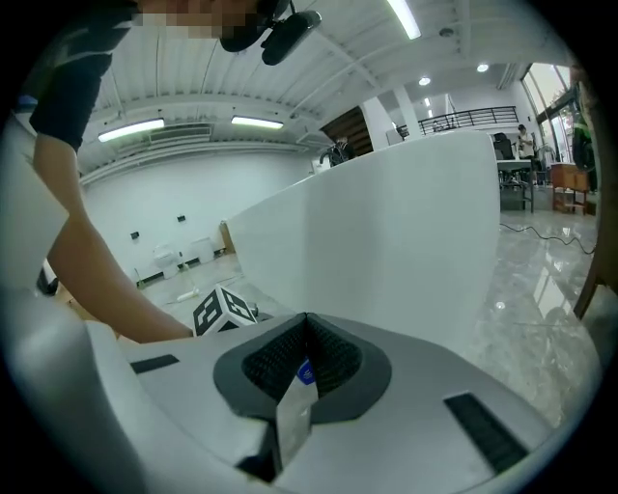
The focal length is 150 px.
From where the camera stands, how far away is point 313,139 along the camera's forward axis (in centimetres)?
395.0

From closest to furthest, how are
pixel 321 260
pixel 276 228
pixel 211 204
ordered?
pixel 321 260
pixel 276 228
pixel 211 204

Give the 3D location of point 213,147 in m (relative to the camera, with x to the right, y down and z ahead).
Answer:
(-2.120, -2.186, 2.571)

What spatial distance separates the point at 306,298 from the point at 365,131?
14.558 feet

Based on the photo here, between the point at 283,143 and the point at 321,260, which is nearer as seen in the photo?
the point at 321,260

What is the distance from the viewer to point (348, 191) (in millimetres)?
306

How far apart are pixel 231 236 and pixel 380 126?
4167mm

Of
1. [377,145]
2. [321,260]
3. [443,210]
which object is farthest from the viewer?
[377,145]

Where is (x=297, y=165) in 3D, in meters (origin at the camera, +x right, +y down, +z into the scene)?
(-0.366, -2.601, 4.436)

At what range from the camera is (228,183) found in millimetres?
3215

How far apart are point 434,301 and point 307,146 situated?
5.054 meters

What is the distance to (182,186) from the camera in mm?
2553

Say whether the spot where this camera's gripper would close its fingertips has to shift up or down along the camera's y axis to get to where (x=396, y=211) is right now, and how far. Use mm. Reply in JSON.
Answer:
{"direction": "up", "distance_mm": 116}

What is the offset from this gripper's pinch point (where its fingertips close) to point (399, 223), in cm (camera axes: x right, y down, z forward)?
(18.0, -9.5, 14.9)

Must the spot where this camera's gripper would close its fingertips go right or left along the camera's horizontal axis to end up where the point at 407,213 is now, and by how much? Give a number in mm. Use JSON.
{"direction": "right", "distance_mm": 189}

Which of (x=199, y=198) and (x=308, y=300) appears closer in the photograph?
(x=308, y=300)

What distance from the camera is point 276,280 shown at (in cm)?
73.9

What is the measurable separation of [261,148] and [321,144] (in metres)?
1.954

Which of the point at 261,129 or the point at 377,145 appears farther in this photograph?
the point at 261,129

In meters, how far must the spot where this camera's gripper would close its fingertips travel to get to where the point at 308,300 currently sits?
0.512

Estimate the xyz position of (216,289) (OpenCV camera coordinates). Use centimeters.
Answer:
(-12.7, 6.2, 17.9)

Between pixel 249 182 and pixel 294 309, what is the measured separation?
3759 mm

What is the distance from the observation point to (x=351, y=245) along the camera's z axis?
35.3 centimetres

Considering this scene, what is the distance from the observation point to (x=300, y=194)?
409 millimetres

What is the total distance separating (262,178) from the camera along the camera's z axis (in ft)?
12.285

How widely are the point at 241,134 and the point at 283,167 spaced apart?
151.2 cm

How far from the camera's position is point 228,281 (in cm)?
136.2
